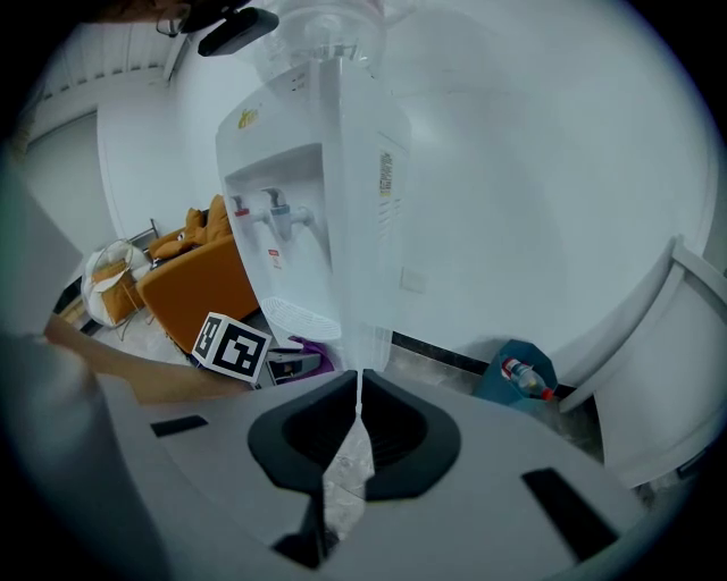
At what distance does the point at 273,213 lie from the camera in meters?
0.192

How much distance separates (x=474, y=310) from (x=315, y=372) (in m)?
0.543

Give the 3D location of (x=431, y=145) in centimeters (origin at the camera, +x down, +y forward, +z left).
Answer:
(-38.1, 36.7, -17.2)

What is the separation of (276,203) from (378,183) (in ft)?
0.486

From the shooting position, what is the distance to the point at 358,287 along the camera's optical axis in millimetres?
275

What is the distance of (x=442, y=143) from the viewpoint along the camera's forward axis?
1.152ft

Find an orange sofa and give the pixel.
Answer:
[200, 284]

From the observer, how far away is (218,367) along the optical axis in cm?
14.8

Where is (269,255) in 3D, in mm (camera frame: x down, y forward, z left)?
(-67, 331, 204)

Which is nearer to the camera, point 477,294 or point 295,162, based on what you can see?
point 295,162

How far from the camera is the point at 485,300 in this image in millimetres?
508

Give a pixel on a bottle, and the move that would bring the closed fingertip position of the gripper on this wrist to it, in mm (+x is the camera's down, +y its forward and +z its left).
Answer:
(517, 376), offset (231, 303, -490)

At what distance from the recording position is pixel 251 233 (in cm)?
31.0

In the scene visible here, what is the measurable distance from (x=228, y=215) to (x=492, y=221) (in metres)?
0.636

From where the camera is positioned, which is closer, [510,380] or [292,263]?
[292,263]

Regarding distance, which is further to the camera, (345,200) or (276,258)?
(276,258)

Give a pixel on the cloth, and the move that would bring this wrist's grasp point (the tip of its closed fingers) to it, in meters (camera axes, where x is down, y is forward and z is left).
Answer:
[323, 362], offset (0.088, 0.198, 0.075)

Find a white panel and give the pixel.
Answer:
(670, 376)

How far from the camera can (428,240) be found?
19.95 inches

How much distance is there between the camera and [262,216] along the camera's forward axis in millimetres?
275

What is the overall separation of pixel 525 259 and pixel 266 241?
664mm

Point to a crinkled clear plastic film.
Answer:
(347, 477)

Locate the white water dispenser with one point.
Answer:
(306, 215)
